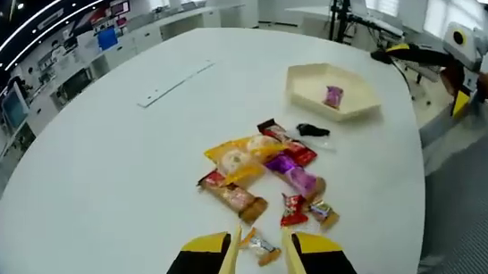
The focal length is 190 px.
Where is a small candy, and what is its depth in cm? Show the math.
Position in the image: (293, 216)
Edges: (294, 224), (296, 195)
Span in the image = √((296 - 294)² + (224 - 195)²) = 29 px
Physical span ≈ 3.2 cm
Distance = focal length · physical span / span in the image = 190 · 3.2 / 29 = 21.0 cm
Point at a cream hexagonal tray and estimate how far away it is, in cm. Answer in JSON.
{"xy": [309, 79], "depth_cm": 41.4}
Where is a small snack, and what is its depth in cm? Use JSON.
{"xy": [267, 253], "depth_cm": 17.1}
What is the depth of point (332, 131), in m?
0.299
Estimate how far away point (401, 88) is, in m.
0.423
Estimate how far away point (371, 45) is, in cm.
176.5
